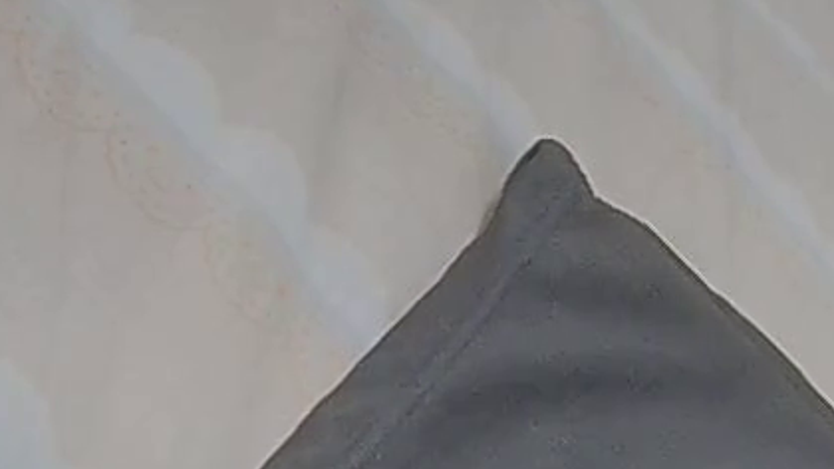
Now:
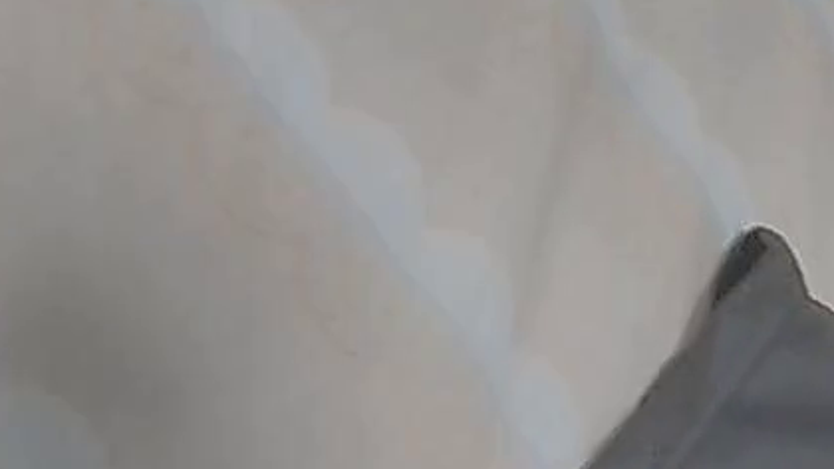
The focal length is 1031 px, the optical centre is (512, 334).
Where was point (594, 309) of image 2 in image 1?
[386, 199]
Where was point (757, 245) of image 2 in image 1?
[540, 152]
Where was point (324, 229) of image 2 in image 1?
[132, 126]
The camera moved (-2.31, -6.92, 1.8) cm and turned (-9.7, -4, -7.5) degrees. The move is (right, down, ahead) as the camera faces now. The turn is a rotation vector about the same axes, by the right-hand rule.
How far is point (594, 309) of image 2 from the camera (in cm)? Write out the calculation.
In image 1: (386, 199)
Lens distortion: small
Without the rotation = (386, 199) rotated by (9.7, 4, 7.5) degrees = (486, 6)
Shift in y = 6 - 309 = -303 px
Pixels from centre = 6 - 334 = -328 px
Depth = (focal length * move down - pixels from centre * move ahead) / shift = (1031 * (-6.92) - (-328) * 1.8) / (-303) = (-7134.52 - (-590.4)) / (-303) = -6544.12 / (-303) = 21.6 cm
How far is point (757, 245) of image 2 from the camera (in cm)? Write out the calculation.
In image 1: (540, 152)
Lens distortion: small
Without the rotation = (540, 152) rotated by (9.7, 4, 7.5) degrees = (652, -26)
Shift in y = -26 - 245 = -271 px
Pixels from centre = -26 - 334 = -360 px
Depth = (focal length * move down - pixels from centre * move ahead) / shift = (1031 * (-6.92) - (-360) * 1.8) / (-271) = (-7134.52 - (-648)) / (-271) = -6486.52 / (-271) = 23.9 cm
